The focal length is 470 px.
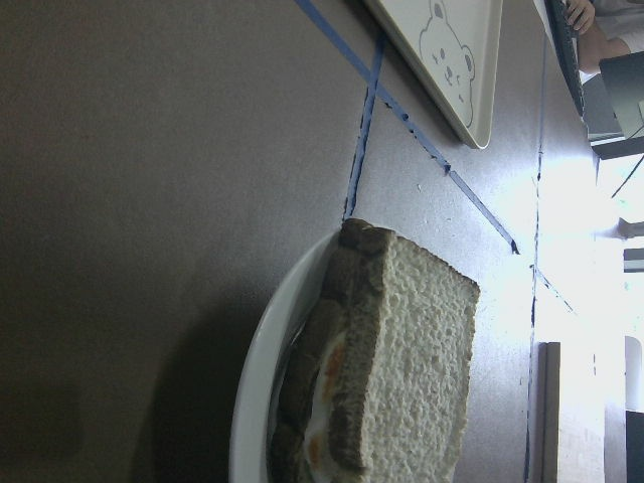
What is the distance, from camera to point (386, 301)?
195 mm

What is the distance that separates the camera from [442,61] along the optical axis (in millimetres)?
404

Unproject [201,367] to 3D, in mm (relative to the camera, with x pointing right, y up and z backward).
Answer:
(-51, -52, -197)

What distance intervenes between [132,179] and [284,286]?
0.235 feet

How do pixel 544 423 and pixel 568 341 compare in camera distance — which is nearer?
pixel 544 423

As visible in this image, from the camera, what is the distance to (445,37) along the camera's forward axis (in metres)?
0.413

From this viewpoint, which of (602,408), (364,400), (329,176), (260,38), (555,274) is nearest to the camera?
(364,400)

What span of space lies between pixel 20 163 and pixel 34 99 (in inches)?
0.88

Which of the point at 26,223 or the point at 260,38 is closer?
the point at 26,223

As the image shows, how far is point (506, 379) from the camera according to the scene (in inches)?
19.12

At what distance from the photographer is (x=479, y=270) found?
0.443 m

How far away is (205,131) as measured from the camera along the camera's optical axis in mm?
206

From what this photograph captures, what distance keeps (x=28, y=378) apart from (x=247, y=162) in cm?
12.6

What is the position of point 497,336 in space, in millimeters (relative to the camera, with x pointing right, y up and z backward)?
(176, -93, -472)

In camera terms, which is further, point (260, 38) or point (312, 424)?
point (260, 38)

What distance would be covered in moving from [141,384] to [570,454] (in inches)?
25.05

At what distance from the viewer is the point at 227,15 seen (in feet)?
0.721

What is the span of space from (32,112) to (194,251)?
0.251ft

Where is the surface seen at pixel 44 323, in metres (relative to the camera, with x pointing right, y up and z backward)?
(-0.090, -0.026, -0.151)

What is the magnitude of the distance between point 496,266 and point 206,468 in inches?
14.63

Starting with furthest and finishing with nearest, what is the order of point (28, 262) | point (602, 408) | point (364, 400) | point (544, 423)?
point (602, 408), point (544, 423), point (364, 400), point (28, 262)

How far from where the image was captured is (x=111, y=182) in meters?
0.171

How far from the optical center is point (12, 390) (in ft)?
0.470
